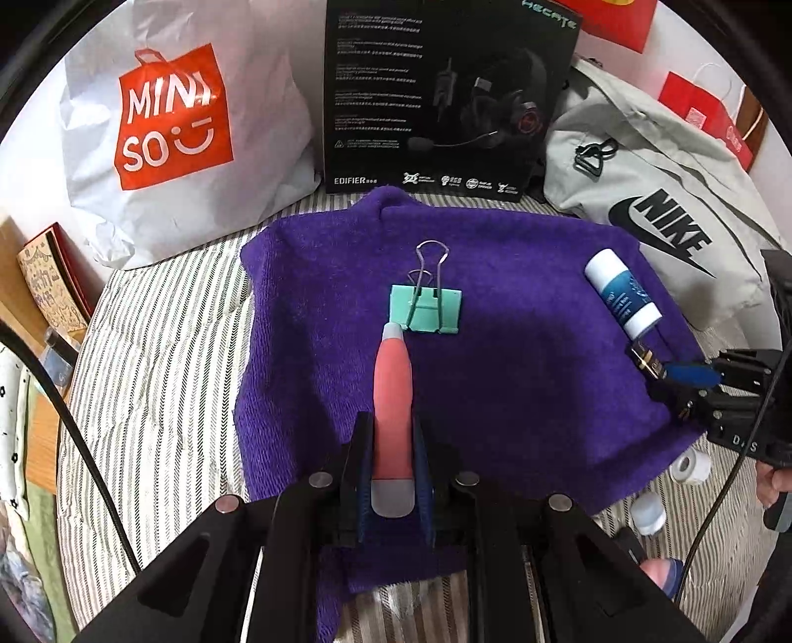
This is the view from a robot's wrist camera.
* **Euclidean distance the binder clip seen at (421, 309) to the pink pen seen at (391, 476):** 10.3cm.
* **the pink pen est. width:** 1.4cm.
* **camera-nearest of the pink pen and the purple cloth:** The pink pen.
